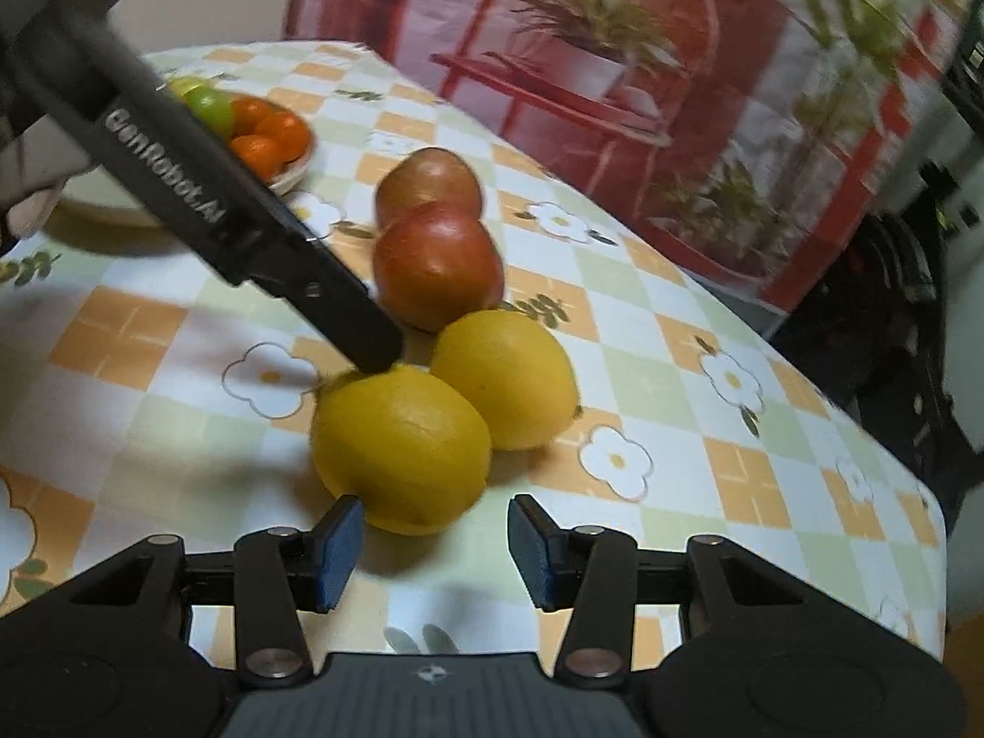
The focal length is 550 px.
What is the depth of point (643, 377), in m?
0.299
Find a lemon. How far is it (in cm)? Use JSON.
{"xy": [397, 439], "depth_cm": 15.9}
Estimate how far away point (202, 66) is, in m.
0.468
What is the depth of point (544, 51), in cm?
80.0
